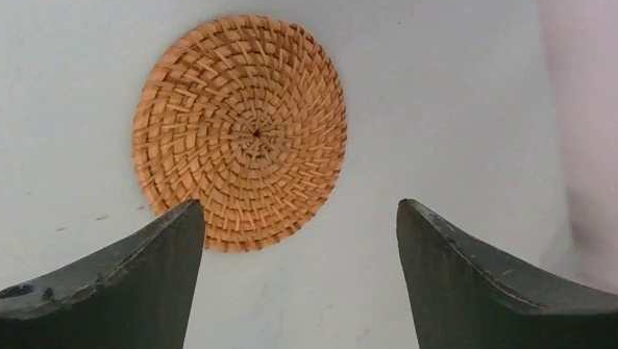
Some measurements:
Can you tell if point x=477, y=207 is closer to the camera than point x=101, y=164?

nope

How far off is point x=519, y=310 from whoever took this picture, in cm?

6.7 centimetres

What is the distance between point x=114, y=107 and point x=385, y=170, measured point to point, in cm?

15.3 centimetres

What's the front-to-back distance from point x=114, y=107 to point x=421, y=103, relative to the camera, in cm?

10.2 centimetres

